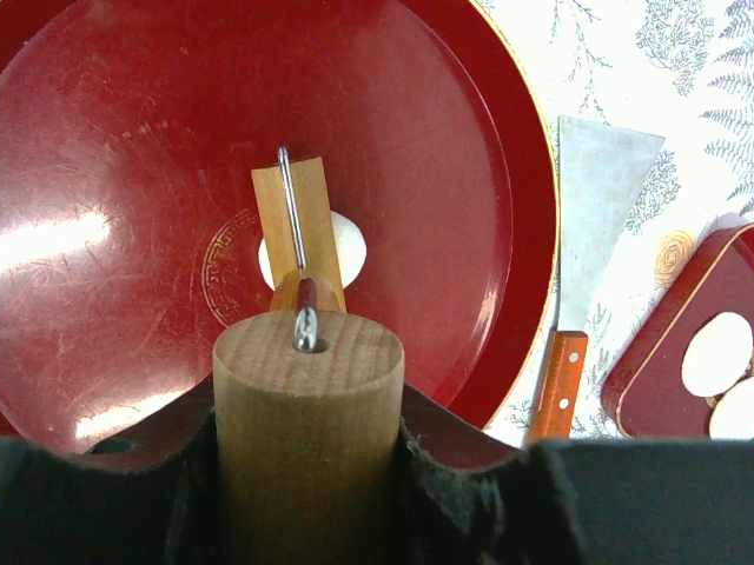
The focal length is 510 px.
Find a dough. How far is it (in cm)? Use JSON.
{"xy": [719, 350], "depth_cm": 37.1}
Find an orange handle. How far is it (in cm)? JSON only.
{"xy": [567, 344], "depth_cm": 31.3}
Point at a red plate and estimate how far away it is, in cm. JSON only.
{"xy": [112, 105], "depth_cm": 21.1}
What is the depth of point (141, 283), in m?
0.235
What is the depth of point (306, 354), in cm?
9.1
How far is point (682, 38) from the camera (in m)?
0.295
